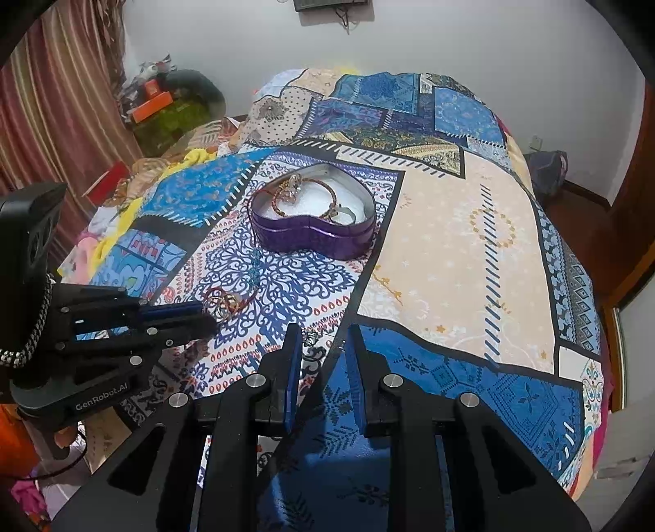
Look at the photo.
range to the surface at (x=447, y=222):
21.6 centimetres
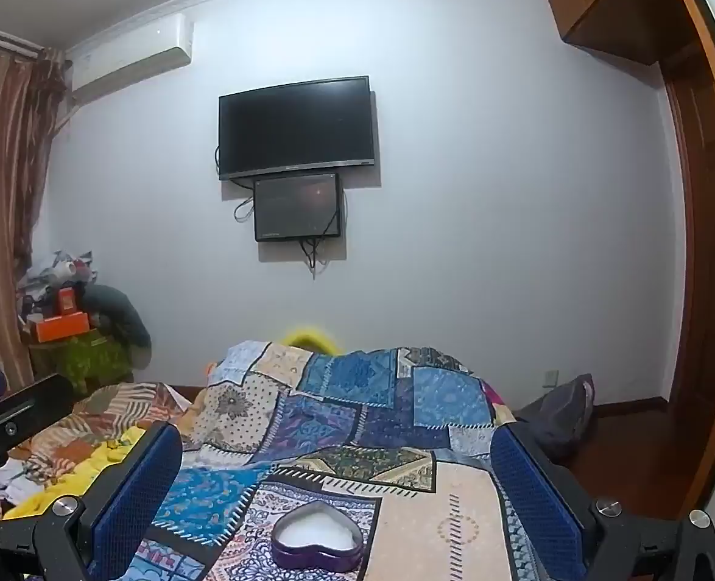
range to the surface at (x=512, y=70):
152.4 centimetres
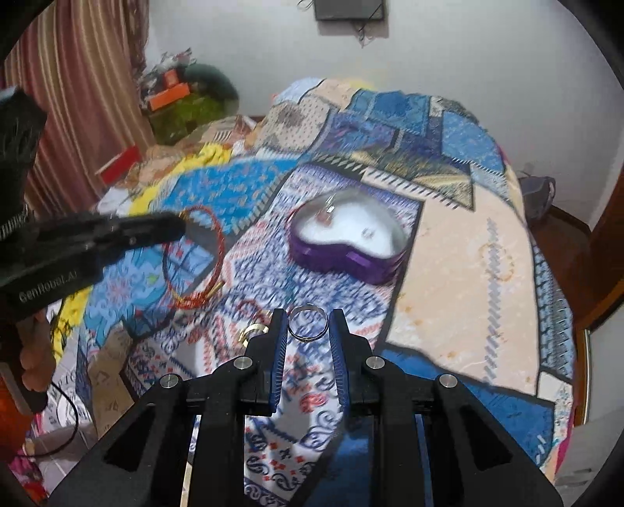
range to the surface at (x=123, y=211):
63.2 centimetres
